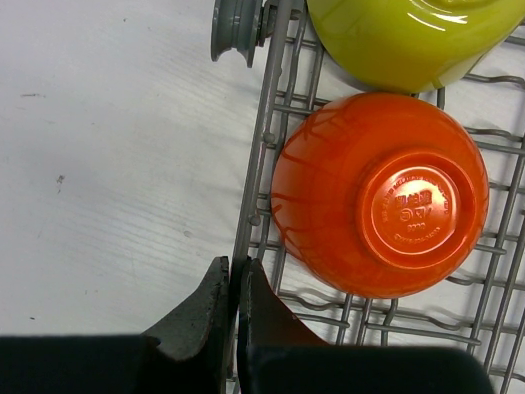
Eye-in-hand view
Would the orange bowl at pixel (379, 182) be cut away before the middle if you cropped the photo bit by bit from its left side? no
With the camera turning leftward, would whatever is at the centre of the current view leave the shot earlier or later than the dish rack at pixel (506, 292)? later
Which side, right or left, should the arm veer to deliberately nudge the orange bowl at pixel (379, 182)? right
